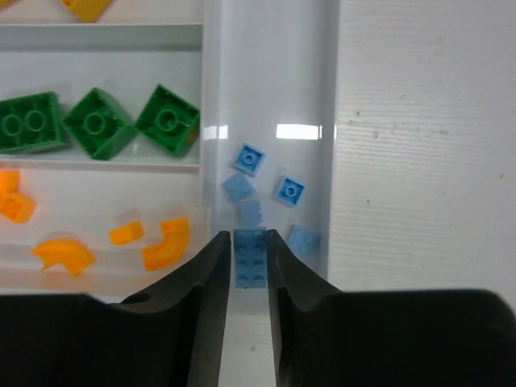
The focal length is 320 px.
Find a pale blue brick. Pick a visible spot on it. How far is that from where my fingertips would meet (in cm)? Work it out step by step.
Where the fingertips would meet: pixel (248, 237), depth ≈ 14.9 cm
Pale blue brick: pixel (250, 260), depth ≈ 15.0 cm
Ahead = object depth - fingertip depth = 15.0 - 14.9 = 0.1 cm
Right of the fingertips ≈ 0.1 cm
Down from the fingertips ≈ 1.1 cm
Distance = √(ahead² + right² + down²) = √(0.1² + 0.1² + 1.1²) = 1.1 cm
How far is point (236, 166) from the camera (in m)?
0.20
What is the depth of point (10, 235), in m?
0.23
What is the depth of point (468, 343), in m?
0.03
